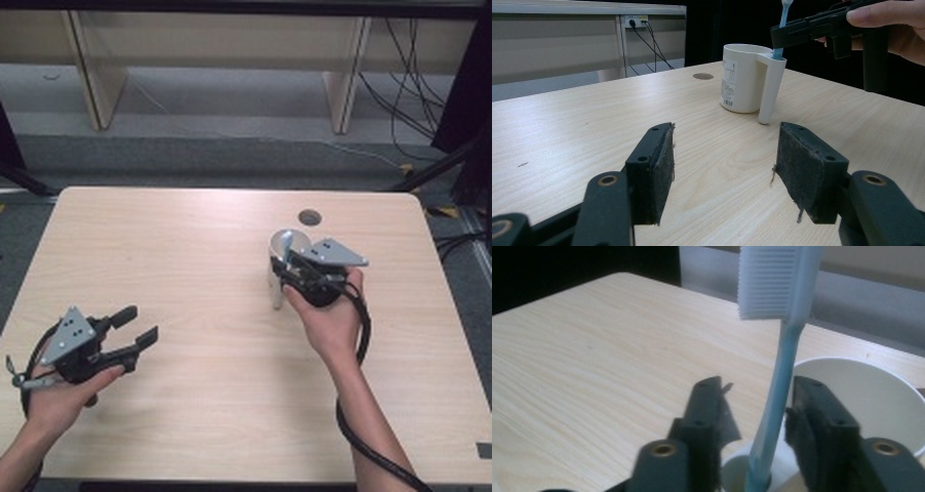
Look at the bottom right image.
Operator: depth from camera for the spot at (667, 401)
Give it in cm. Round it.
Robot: I'd estimate 29 centimeters.
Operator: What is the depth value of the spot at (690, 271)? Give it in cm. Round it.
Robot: The depth is 245 centimeters.
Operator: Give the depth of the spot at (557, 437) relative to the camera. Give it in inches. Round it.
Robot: I'd say 10 inches.
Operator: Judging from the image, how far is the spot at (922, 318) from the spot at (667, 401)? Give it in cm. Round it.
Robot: They're about 204 centimeters apart.
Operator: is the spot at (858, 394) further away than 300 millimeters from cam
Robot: Nope.
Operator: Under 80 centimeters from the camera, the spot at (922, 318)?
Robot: Nope.
